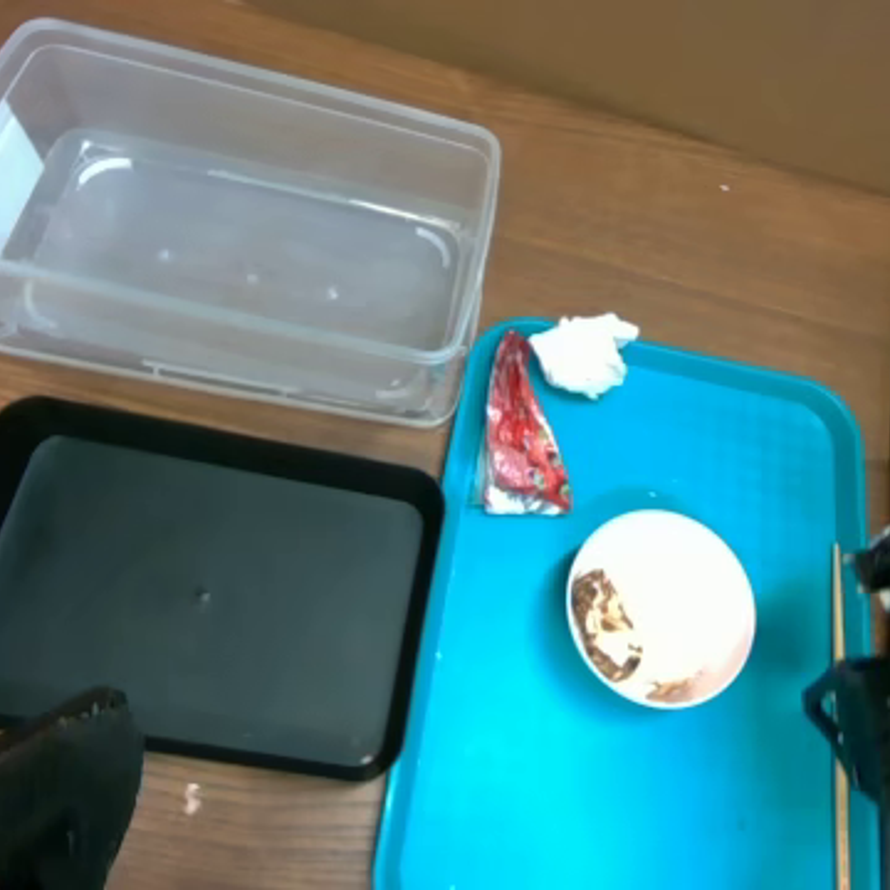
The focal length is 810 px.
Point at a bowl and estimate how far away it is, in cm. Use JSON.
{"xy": [658, 582], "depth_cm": 52.4}
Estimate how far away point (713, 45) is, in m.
0.629
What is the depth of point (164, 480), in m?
0.502
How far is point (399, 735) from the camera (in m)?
0.461
